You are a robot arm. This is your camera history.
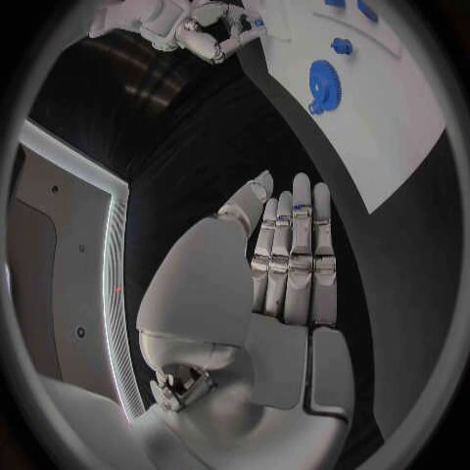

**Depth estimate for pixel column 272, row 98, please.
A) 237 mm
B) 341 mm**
B)

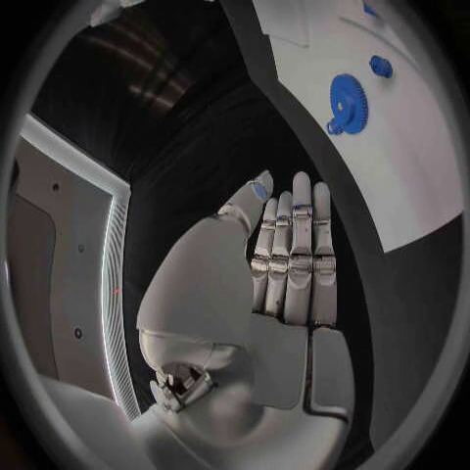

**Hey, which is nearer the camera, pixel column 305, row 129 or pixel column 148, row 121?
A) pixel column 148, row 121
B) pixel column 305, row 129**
B)

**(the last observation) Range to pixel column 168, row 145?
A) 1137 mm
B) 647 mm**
A)

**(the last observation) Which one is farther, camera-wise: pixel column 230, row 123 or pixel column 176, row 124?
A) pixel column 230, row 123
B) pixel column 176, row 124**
B)

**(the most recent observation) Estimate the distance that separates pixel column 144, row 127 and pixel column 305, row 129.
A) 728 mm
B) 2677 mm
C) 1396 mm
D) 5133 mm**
C)

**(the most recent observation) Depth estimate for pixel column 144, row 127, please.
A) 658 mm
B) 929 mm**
B)

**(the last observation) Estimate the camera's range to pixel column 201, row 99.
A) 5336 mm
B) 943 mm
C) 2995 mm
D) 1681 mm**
B)

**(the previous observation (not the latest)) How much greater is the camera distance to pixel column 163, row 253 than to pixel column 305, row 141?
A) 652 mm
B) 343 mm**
A)

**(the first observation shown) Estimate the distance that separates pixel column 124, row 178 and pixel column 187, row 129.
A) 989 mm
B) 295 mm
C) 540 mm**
A)

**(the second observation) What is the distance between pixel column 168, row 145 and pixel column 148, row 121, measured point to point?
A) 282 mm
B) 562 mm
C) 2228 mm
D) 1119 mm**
A)

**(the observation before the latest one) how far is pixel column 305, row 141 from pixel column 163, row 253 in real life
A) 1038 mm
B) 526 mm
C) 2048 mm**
A)

